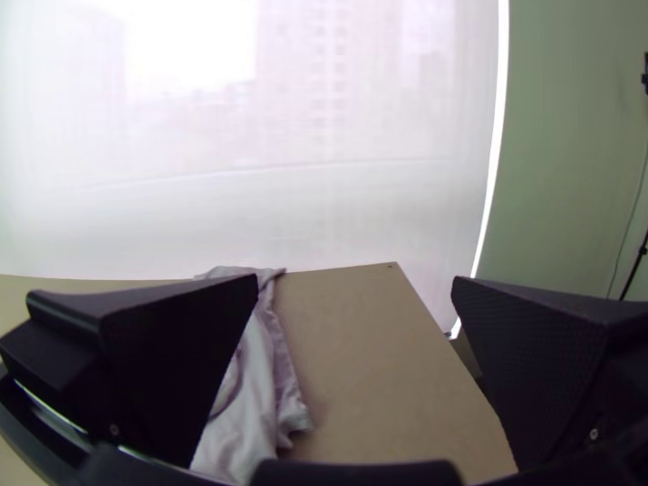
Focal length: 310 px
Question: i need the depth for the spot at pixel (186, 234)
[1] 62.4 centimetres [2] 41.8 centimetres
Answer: [1]

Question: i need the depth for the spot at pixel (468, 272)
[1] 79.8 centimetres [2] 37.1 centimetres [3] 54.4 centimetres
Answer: [1]

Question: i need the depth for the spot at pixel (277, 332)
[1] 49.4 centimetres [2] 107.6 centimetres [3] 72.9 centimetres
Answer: [1]

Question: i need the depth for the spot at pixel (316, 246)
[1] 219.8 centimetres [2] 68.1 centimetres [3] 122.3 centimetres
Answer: [2]

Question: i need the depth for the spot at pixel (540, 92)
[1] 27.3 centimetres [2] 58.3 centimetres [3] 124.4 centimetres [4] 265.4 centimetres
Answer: [2]

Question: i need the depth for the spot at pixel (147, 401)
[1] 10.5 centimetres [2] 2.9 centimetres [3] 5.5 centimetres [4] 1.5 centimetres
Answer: [3]

